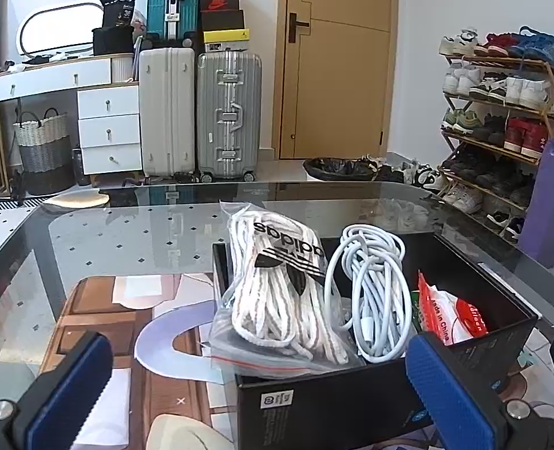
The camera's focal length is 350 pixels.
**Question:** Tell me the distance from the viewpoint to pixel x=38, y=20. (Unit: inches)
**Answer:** 61.1 in

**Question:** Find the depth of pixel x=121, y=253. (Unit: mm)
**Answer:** 353 mm

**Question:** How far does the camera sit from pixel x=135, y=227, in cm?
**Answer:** 41.7 cm

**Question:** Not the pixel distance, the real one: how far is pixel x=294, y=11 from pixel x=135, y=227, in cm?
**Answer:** 220.7 cm

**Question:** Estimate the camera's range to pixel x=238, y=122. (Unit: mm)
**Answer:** 1803 mm

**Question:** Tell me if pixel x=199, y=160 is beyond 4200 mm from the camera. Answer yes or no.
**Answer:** No

